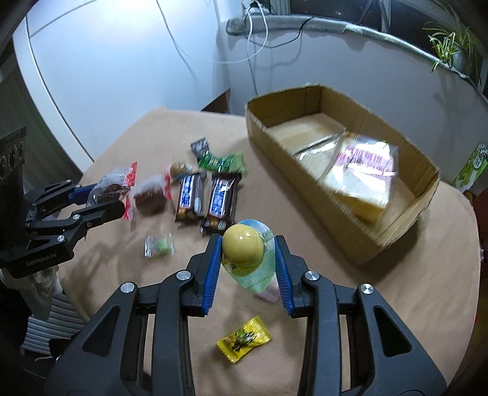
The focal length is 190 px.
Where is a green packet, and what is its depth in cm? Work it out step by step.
Pixel: (221, 163)
Opposite edges: (200, 157), (245, 164)
Apparent span = √((245 − 200)² + (164 − 157)²) = 46 px
Physical span ≈ 6.9 cm
Distance = focal length × physical span / apparent span = 190 × 6.9 / 46 = 28.5 cm
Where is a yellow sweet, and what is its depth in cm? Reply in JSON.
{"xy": [244, 338], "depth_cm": 13.0}
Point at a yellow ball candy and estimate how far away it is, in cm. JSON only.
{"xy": [242, 250], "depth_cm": 10.9}
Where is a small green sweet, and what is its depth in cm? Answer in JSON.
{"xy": [160, 245], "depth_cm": 20.3}
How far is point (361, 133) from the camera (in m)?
0.255
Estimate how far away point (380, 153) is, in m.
0.187
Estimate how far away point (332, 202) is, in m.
0.148
